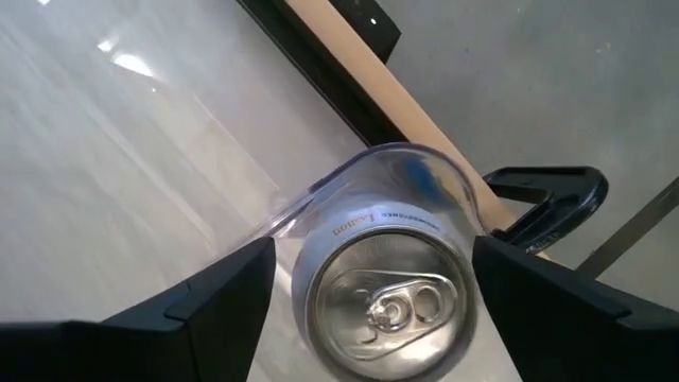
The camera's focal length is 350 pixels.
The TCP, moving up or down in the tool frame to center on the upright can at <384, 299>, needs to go 0.3 cm down.
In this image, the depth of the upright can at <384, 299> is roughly 9.1 cm.
